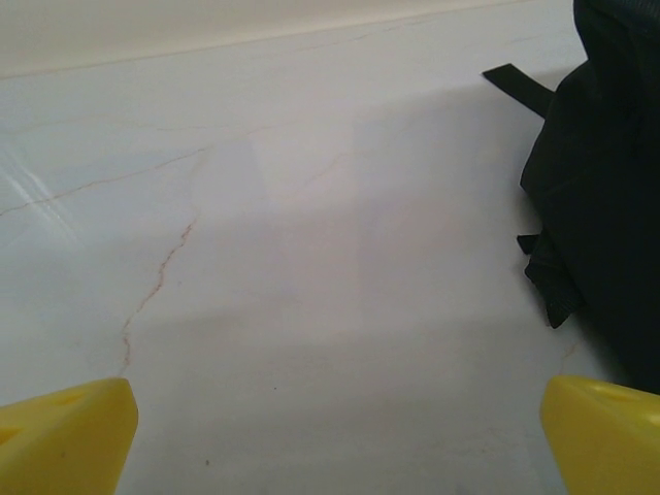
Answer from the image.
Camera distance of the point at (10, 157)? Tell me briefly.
Relative to the camera, the point at (10, 157) sits at a depth of 11 inches.
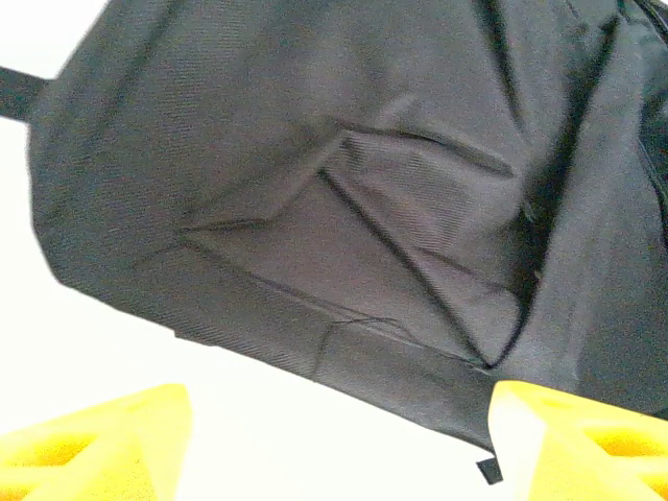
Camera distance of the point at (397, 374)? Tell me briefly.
Relative to the camera, the point at (397, 374) sits at a depth of 7 inches.
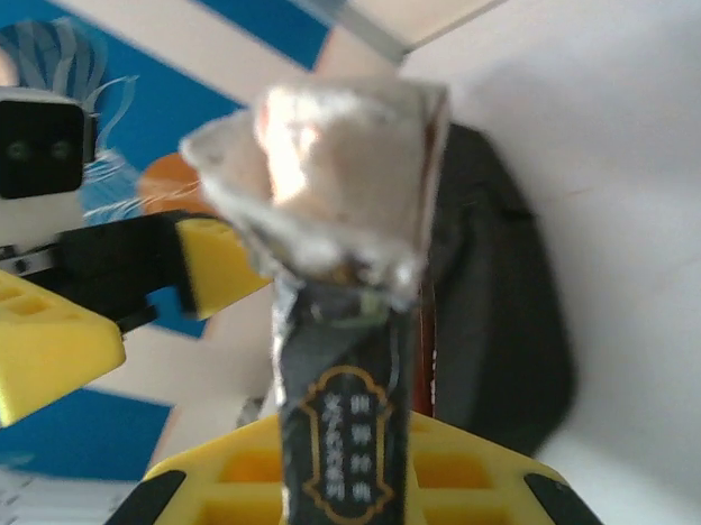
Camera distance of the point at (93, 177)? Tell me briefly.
Relative to the camera, the point at (93, 177) sits at a depth of 27 inches.
